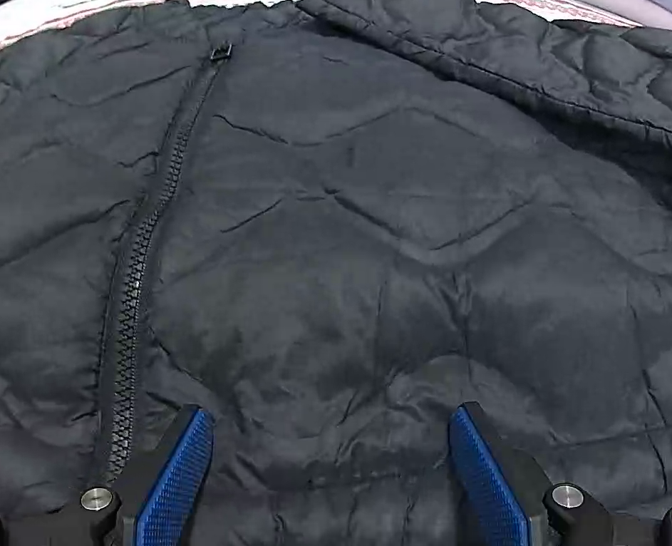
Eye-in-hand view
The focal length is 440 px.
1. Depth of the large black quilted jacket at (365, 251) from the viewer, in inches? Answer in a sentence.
The z-distance from the camera to the large black quilted jacket at (365, 251) is 5.5 inches.
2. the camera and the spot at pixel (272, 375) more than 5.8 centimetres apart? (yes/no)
Yes
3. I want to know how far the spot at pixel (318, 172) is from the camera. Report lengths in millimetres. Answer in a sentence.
Seen from the camera, the spot at pixel (318, 172) lies at a depth of 161 millimetres.
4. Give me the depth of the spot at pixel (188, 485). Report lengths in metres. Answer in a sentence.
Relative to the camera, the spot at pixel (188, 485) sits at a depth of 0.087 metres.
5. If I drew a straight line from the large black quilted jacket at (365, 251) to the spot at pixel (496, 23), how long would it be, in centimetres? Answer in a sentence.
distance from the large black quilted jacket at (365, 251) to the spot at pixel (496, 23) is roughly 20.5 centimetres
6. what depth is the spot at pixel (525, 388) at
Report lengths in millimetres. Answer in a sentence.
Looking through the camera, the spot at pixel (525, 388) is about 113 millimetres away.
